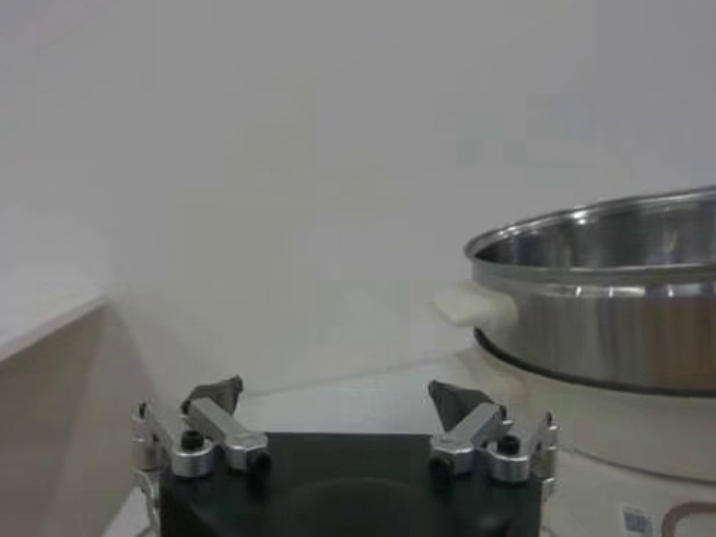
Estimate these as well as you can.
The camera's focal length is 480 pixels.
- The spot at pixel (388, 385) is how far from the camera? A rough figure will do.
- 0.69 m
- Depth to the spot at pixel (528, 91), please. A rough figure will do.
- 0.69 m
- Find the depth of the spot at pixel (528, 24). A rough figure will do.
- 0.67 m
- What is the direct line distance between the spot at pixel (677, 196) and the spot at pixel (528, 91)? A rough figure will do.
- 0.28 m
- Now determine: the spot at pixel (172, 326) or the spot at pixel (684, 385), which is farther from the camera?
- the spot at pixel (172, 326)
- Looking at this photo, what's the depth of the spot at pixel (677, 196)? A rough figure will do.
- 0.48 m
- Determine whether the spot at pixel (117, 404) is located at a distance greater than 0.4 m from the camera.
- yes
